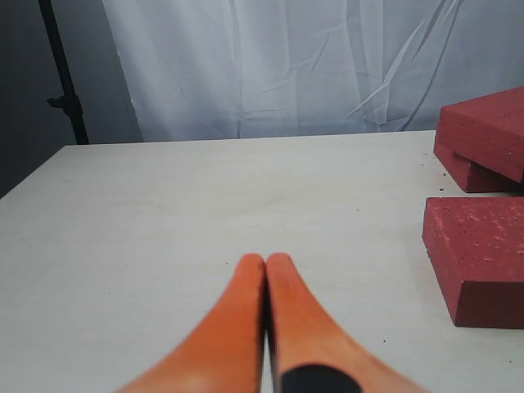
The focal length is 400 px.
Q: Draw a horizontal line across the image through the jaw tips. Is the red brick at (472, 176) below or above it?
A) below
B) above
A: B
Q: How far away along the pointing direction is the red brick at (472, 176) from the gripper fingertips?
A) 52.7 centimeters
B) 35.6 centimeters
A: B
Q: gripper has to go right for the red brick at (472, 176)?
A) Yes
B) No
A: A
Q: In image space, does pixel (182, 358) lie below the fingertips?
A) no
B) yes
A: B
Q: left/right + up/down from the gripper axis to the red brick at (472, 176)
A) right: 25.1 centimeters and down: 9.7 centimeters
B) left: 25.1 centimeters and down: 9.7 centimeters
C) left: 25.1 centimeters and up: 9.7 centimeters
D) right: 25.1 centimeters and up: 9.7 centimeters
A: A
